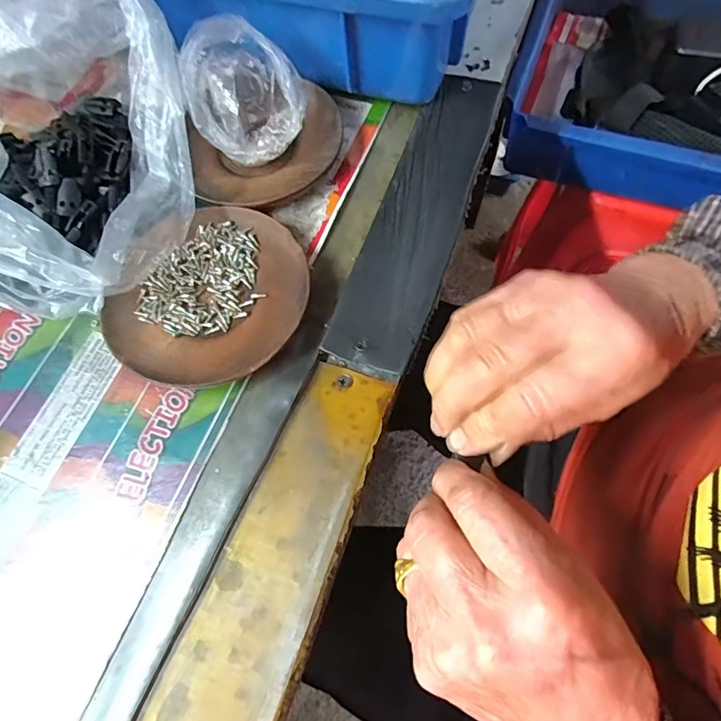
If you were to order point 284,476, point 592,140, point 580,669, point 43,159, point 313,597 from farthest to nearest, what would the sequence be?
point 592,140 > point 43,159 > point 284,476 > point 313,597 > point 580,669

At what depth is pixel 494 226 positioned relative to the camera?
1.06 metres

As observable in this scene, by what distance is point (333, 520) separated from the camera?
0.22 metres

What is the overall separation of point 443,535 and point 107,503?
17.1cm

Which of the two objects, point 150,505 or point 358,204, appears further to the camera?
point 358,204

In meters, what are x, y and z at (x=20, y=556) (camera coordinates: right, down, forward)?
(-0.167, 0.096, 0.229)

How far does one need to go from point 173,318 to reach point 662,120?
1.474 ft

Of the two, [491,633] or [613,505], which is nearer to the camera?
[491,633]

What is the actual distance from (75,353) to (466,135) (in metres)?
0.28

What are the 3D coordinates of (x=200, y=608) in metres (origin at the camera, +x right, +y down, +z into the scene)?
(-0.074, 0.114, 0.216)

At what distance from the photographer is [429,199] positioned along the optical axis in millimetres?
291

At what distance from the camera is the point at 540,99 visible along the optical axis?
52.6 centimetres

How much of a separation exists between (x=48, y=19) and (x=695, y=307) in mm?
383

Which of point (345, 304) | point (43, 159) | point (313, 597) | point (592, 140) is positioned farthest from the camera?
point (592, 140)

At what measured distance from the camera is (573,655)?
0.481 ft

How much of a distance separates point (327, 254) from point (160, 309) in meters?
0.10

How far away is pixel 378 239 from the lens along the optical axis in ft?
0.91

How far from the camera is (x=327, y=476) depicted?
0.775 feet

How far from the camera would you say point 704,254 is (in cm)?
22.6

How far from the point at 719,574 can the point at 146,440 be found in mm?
283

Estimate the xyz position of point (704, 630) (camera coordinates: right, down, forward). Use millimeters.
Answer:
(153, 120, 209)

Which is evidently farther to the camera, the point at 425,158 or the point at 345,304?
the point at 425,158

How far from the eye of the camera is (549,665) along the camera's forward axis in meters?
0.15
